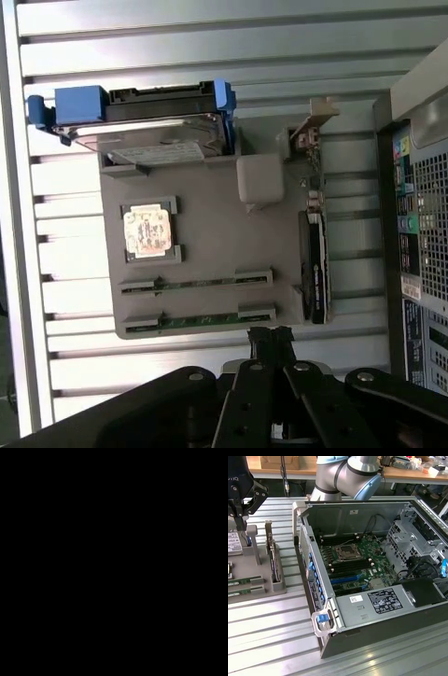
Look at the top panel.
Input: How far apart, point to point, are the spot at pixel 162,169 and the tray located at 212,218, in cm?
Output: About 6.8 cm.
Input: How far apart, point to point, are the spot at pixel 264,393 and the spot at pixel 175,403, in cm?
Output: About 2.2 cm.
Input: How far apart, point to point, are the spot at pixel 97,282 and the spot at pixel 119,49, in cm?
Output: About 23.5 cm.
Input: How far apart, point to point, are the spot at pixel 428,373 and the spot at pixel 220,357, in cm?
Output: About 20.4 cm.
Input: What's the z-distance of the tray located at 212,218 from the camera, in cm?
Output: About 36.2 cm.
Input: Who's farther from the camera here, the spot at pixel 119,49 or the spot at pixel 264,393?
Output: The spot at pixel 119,49.
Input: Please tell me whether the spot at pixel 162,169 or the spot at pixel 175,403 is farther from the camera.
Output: The spot at pixel 162,169.
